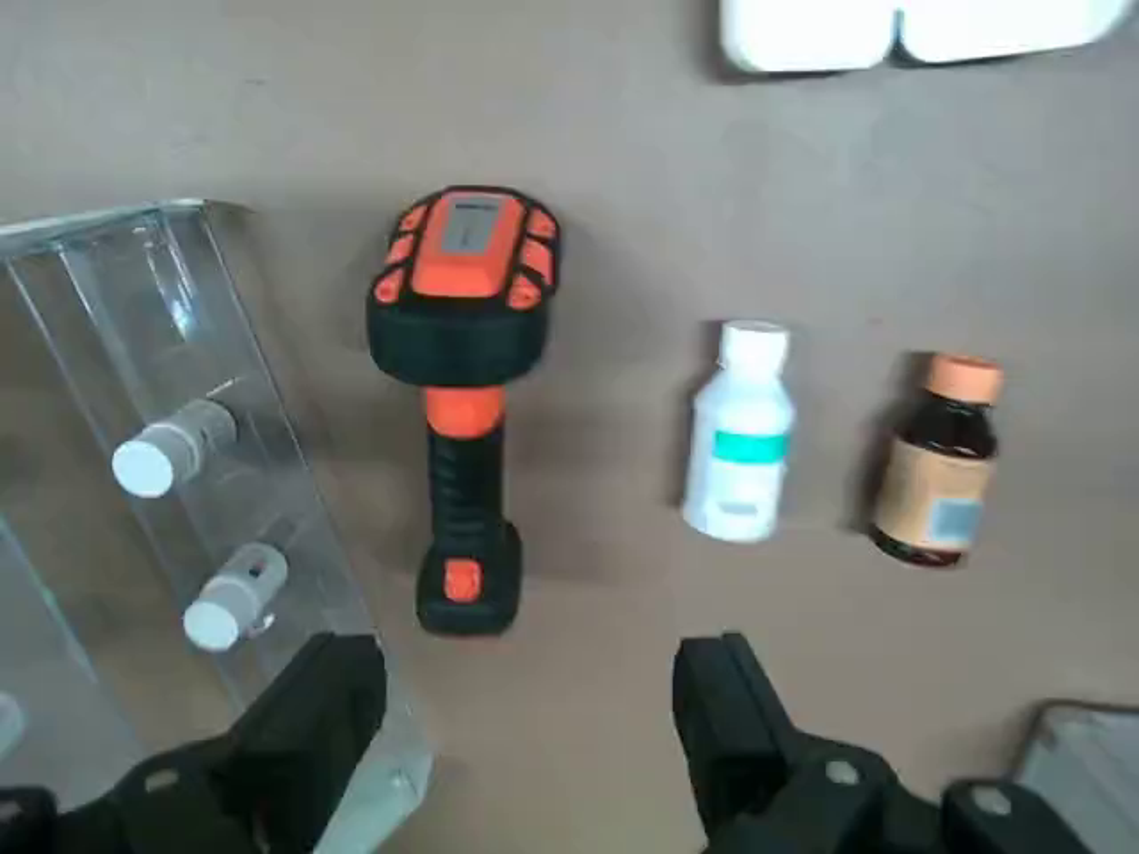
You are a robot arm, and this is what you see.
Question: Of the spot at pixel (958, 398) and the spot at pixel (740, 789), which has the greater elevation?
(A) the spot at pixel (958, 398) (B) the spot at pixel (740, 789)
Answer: B

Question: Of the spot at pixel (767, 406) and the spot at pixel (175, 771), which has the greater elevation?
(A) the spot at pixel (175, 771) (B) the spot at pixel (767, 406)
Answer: A

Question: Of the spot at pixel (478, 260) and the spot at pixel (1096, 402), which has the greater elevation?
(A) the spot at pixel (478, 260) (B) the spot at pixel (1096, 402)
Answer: A

